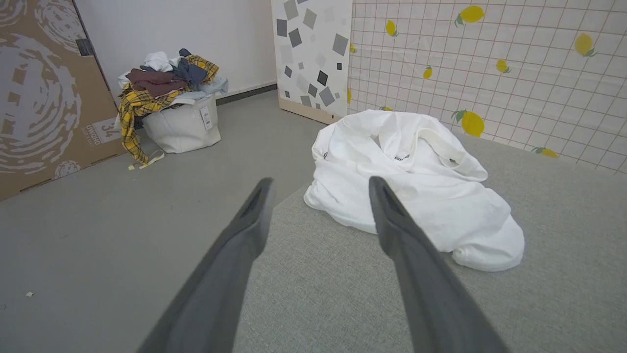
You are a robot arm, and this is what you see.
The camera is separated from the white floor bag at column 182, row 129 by 1.14 metres.
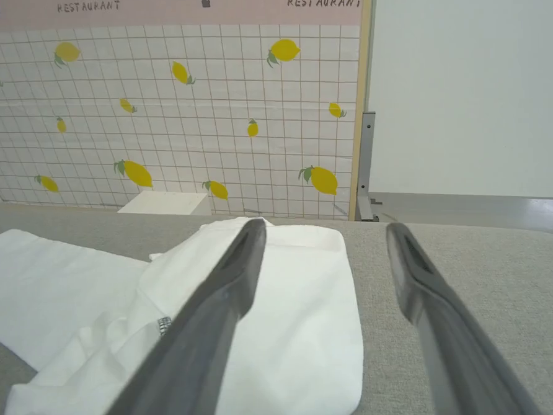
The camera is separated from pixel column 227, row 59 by 0.80 metres.
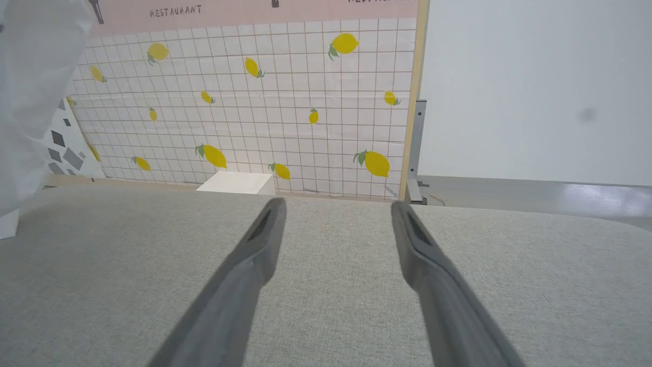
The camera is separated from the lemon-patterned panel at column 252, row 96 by 0.85 metres.
